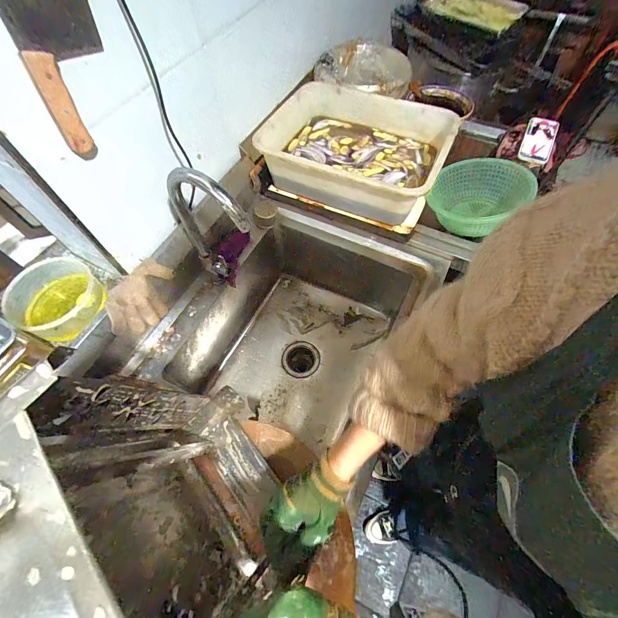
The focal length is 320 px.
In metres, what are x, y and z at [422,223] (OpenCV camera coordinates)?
(0.302, -0.228, 0.858)

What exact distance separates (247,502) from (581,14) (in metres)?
2.10

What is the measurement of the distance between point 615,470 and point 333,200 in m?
0.73

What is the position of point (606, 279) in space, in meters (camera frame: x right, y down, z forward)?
(0.190, -0.019, 0.206)

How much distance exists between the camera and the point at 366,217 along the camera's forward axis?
2.640ft

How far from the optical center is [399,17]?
1.27 metres

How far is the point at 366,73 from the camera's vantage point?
3.235ft

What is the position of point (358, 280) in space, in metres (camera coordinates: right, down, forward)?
(0.143, -0.082, 0.923)

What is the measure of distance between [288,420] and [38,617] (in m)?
0.69

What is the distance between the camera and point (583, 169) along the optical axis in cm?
166.3

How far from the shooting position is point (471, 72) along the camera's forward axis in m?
1.25

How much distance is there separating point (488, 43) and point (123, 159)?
1.37m

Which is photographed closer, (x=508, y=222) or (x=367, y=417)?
(x=508, y=222)

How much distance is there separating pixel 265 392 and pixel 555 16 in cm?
179.5

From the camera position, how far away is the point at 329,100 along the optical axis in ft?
2.89

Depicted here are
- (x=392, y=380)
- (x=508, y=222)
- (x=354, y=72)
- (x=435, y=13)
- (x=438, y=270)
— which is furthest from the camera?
(x=435, y=13)

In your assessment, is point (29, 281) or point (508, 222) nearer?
point (508, 222)

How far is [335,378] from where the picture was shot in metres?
0.92

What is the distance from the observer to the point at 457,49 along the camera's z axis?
114.8 centimetres

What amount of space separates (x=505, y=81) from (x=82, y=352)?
176.3 cm

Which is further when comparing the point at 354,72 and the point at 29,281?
the point at 354,72

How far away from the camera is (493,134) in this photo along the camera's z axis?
100.6 centimetres

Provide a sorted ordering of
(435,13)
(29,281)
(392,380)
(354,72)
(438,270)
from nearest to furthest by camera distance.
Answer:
(392,380) < (29,281) < (438,270) < (354,72) < (435,13)
